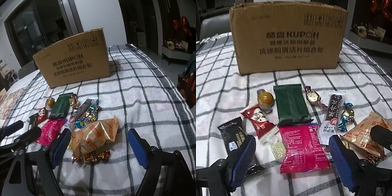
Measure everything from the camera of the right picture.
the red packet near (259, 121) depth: 17 cm
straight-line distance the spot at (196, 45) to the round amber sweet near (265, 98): 58 cm
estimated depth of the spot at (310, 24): 22 cm
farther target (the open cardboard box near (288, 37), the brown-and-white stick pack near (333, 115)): the open cardboard box
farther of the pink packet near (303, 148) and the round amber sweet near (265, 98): the round amber sweet
